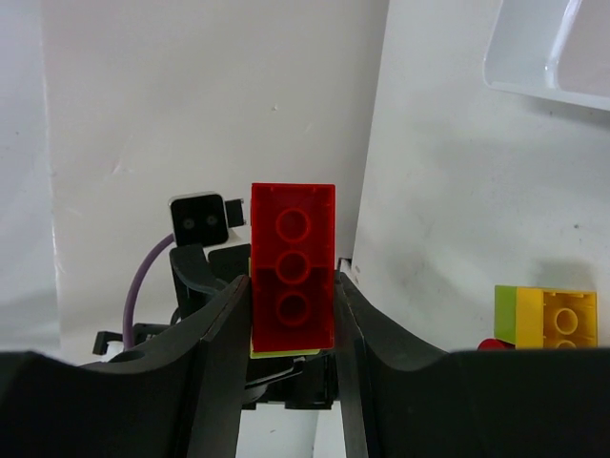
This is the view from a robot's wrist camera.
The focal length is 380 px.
* **distance from the red brick seen at x=294, y=267 to the point at x=497, y=405:** 11.0 centimetres
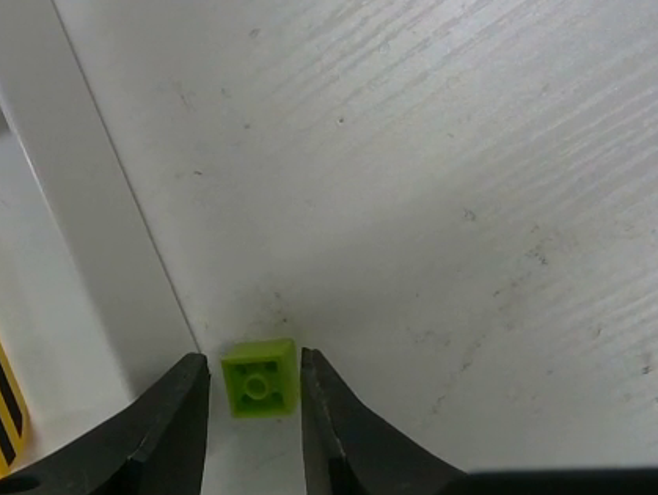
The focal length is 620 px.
* **distance from the point at x=187, y=475 to the table seen at x=476, y=139:** 9.4 centimetres
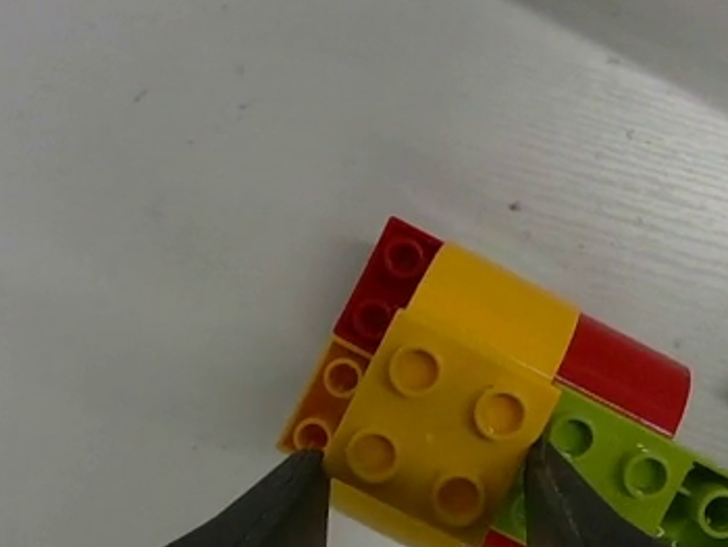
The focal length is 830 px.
* **distance from the lime green brick seen at x=656, y=479 to the point at x=90, y=3:** 20.0 centimetres
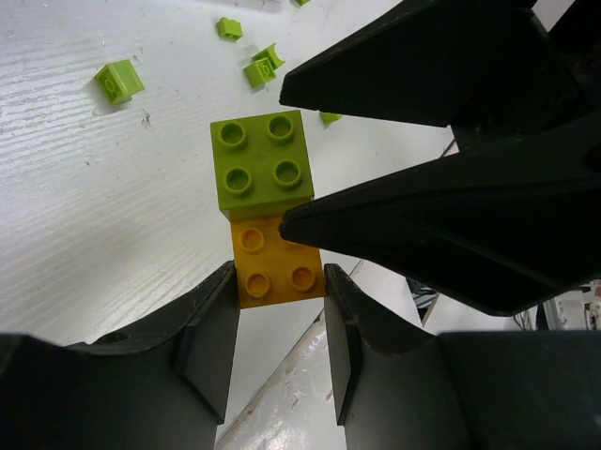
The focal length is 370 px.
* **distance from the lime green brick seen at x=258, y=164 to the point at x=578, y=100:** 10.1 centimetres
